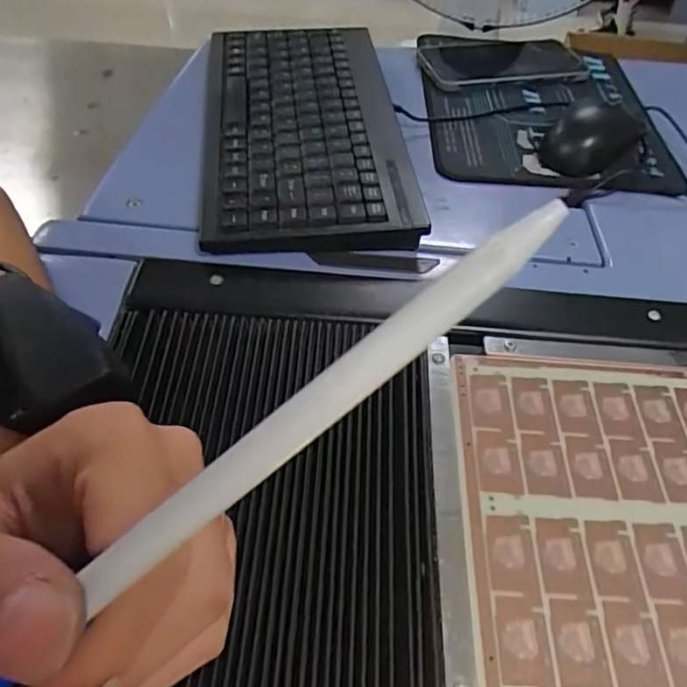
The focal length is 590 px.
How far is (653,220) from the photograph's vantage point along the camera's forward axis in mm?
459

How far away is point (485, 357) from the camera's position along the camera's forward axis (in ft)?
1.130

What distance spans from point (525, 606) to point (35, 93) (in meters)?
1.068

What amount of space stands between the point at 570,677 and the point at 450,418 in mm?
127

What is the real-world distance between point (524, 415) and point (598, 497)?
54 millimetres

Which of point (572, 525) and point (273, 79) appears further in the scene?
point (273, 79)

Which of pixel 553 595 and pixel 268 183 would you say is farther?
pixel 268 183

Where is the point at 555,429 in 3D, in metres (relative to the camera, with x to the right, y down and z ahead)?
(0.114, 0.046, 0.315)

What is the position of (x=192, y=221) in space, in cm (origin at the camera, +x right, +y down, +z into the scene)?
(-9.9, -8.1, 39.2)

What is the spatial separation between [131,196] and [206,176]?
5.4cm

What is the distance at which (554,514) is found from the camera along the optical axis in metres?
0.286

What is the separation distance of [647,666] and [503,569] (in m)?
0.067

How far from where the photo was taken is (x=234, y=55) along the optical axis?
19.88 inches

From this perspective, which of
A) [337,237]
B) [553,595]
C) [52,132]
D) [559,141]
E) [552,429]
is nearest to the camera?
[553,595]

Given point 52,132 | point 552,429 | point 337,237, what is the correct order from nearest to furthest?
1. point 552,429
2. point 337,237
3. point 52,132

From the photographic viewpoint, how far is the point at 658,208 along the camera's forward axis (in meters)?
0.459

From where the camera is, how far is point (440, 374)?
0.334 m

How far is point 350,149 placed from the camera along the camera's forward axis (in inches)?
16.62

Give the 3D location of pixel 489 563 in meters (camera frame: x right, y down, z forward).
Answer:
(0.067, 0.100, 0.269)

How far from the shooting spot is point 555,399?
32.8 centimetres

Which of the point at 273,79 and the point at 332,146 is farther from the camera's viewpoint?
the point at 273,79

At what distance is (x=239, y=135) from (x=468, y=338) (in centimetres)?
22.6

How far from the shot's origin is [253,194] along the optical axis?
1.274 ft
